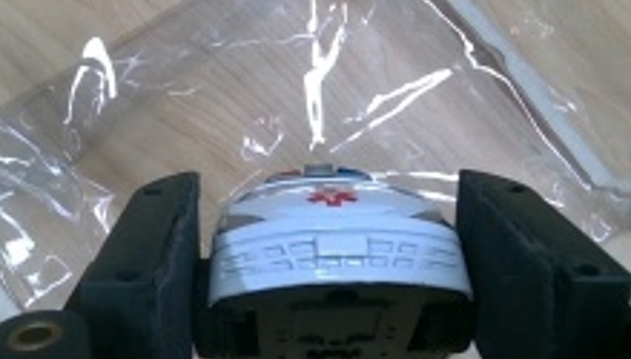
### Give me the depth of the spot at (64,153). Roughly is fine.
0.27 metres

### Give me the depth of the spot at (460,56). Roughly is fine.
0.29 metres

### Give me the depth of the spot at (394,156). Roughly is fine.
0.28 metres

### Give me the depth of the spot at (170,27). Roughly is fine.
0.28 metres

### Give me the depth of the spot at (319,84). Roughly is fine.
0.28 metres

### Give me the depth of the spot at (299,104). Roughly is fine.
0.28 metres

